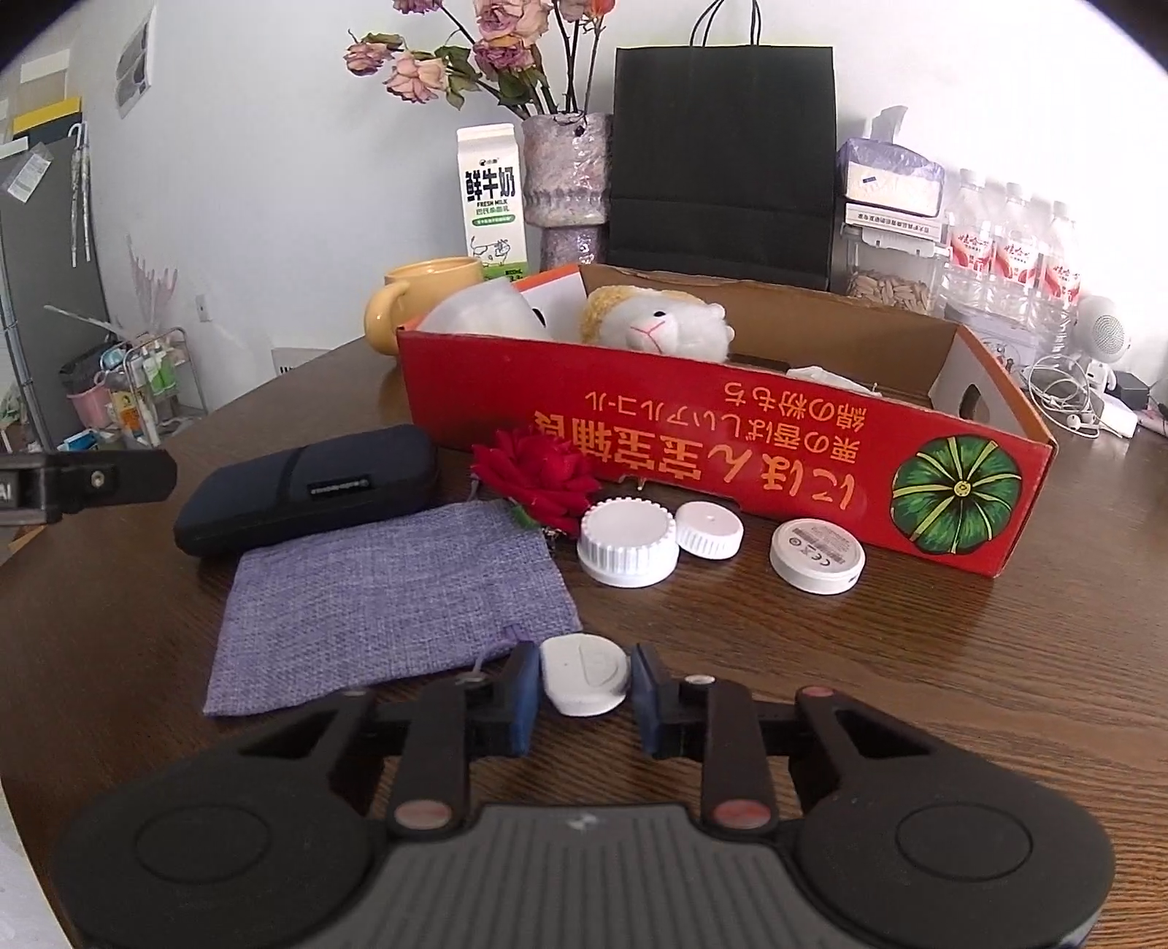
The photo places the dark case at (366, 476) at a depth of 8.8 inches.
The Euclidean distance from the plush at (622, 317) to the red flower at (537, 469) measures 5.1 inches.
The span of the red flower at (537, 469) along its longest direction is 2.1 inches.
The distance from the camera to the red flower at (537, 469) is 8.6 inches.
